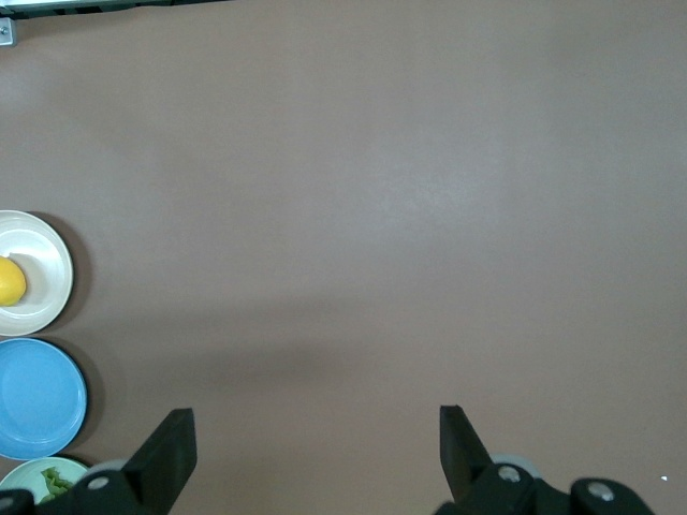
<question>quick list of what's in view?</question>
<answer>Three dishes, a yellow fruit, some leafy greens, black gripper fingers, a tabletop</answer>
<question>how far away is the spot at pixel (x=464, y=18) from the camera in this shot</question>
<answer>About 614 mm</answer>
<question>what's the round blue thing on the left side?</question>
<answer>It looks like a blue plate.</answer>
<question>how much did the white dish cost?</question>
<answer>Can't tell from a photo.</answer>
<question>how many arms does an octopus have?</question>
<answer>An octopus has eight arms.</answer>
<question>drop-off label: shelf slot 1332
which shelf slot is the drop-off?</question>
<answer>The drop-off is shelf slot 1332.</answer>
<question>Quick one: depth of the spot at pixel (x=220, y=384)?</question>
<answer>About 662 mm</answer>
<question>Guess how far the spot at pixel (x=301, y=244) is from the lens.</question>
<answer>About 644 mm</answer>
